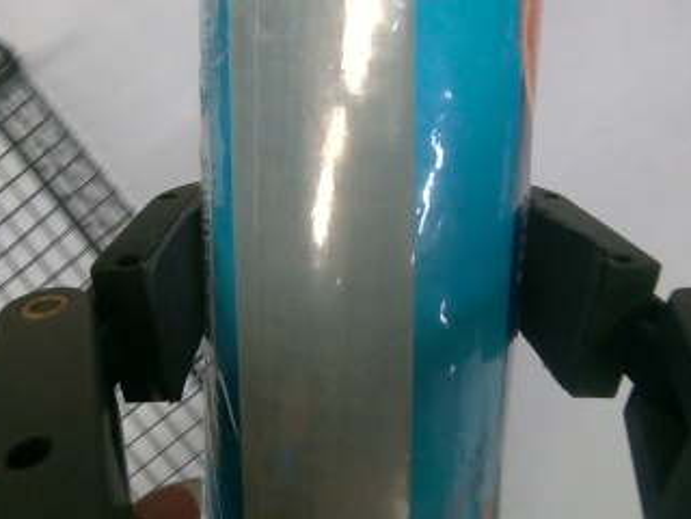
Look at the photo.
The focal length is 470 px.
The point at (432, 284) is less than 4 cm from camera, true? No
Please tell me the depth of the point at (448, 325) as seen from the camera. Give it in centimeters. 7.9
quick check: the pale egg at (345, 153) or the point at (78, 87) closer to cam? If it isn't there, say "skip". skip
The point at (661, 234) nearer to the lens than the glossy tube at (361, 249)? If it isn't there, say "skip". No
